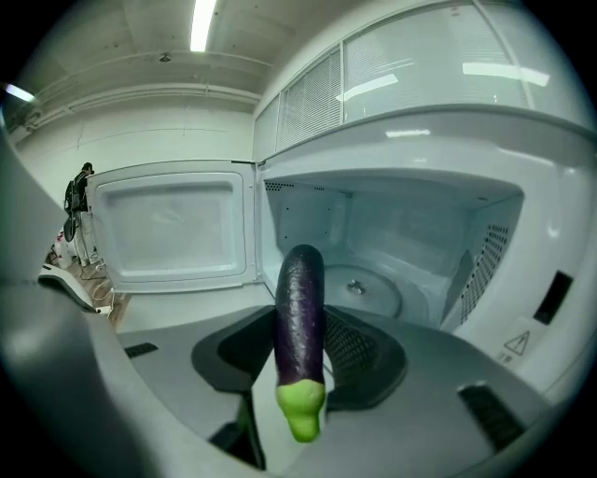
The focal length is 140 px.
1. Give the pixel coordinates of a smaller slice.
The camera can't see the smaller slice from here.
2. Is a dark purple eggplant visible? Yes or no?
yes
3. depth of pixel 326,137
Tell me briefly.
About 3.9 inches.
4. I'd like the distance from the camera to pixel 195,225. Tell me briefly.
Somewhere near 8.6 inches.
